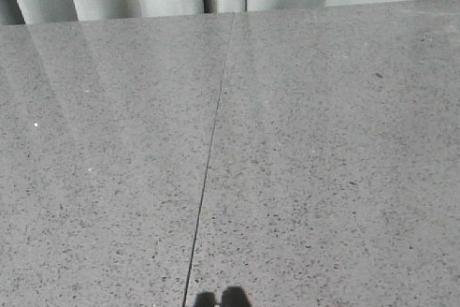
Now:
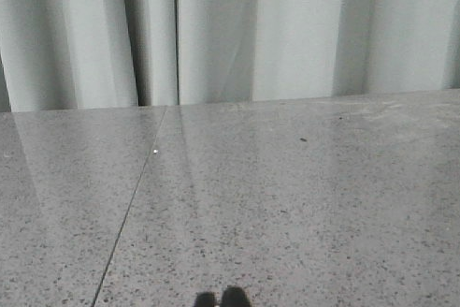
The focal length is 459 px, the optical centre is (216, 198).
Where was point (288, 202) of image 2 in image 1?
[357, 171]
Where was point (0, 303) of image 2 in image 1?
[113, 277]
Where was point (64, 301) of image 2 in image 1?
[163, 279]
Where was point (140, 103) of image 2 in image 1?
[206, 9]
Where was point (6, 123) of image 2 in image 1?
[76, 39]
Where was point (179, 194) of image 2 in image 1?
[251, 153]
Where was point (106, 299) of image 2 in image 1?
[197, 280]
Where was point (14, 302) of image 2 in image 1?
[124, 277]
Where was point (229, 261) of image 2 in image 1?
[300, 244]
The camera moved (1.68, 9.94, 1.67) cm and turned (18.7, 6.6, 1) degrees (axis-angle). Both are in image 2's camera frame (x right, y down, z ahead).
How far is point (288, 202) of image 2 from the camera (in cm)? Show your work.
In image 1: (357, 171)
Lens distortion: small
Corrected for the turn = (357, 171) rotated by (-18.7, -6.6, -1) degrees = (305, 321)
Parallax in y = 321 - 202 = 119 px
Pixels from centre = 321 - 198 = 123 px
Depth = (focal length × move down - pixels from centre × move ahead) / parallax = (459 × 9.94 - 123 × 1.67) / 119 = (4562.46 - 205.41) / 119 = 4357.05 / 119 = 36.6 cm
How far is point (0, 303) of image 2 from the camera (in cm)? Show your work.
In image 1: (113, 277)
Lens distortion: small
Corrected for the turn = (113, 277) rotated by (-18.7, -6.6, -1) degrees = (42, 456)
Parallax in y = 456 - 303 = 153 px
Pixels from centre = 456 - 198 = 258 px
Depth = (focal length × move down - pixels from centre × move ahead) / parallax = (459 × 9.94 - 258 × 1.67) / 153 = (4562.46 - 430.86) / 153 = 4131.6 / 153 = 27.0 cm
